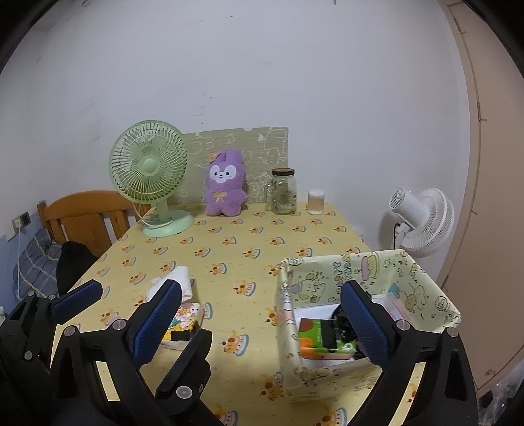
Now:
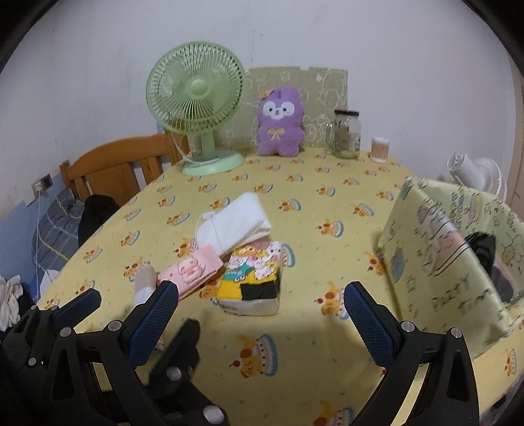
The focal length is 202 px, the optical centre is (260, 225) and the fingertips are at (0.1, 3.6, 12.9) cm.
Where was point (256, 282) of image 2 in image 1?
[180, 330]
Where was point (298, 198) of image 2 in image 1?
[227, 262]
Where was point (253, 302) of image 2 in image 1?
[177, 342]
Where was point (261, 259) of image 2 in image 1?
[185, 315]
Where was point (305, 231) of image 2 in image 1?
[224, 292]
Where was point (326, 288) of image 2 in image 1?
[229, 335]
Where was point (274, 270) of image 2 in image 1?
[192, 323]
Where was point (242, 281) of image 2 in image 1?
[172, 329]
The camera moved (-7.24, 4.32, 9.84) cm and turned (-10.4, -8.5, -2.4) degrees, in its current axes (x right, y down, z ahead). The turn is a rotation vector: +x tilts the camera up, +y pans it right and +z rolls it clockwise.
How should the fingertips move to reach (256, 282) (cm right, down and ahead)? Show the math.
Same point in image 1: (180, 330)
Lens distortion: too large to triangulate
Estimated depth ≈ 16.8 cm
Right of the camera = (x - centre x) * depth / focal length = (256 - 260) * 16.8 / 202 = -0.3 cm
Down from the camera = (y - centre y) * depth / focal length = (282 - 225) * 16.8 / 202 = 4.7 cm
Offset = (right, down, depth) - fingertips = (-0.3, 4.7, 16.8) - (0.1, 3.6, 12.9) = (-0.4, 1.1, 3.9) cm
Would closing now pinch that exact spot? no
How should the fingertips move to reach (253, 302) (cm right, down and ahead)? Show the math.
Same point in image 1: (177, 342)
Lens distortion: too large to triangulate
Estimated depth ≈ 15.3 cm
Right of the camera ≈ -0.5 cm
Down from the camera ≈ 6.1 cm
Offset = (right, down, depth) - fingertips = (-0.5, 6.1, 15.3) - (0.1, 3.6, 12.9) = (-0.6, 2.5, 2.4) cm
Would closing now pinch that exact spot? no
